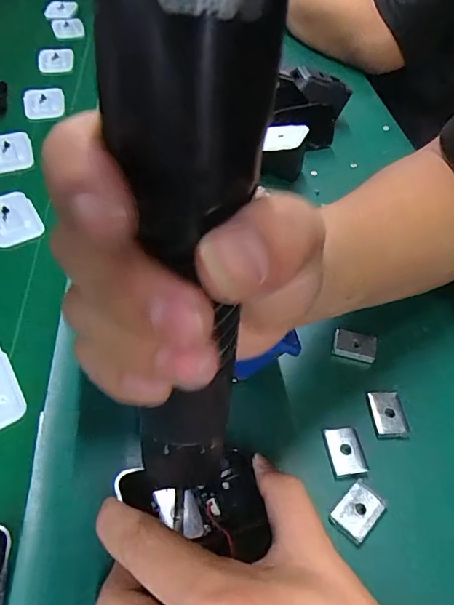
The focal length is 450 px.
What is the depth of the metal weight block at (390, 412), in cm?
28.2
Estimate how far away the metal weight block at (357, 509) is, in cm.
24.2
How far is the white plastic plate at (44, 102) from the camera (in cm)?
52.3
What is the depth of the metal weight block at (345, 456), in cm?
26.5
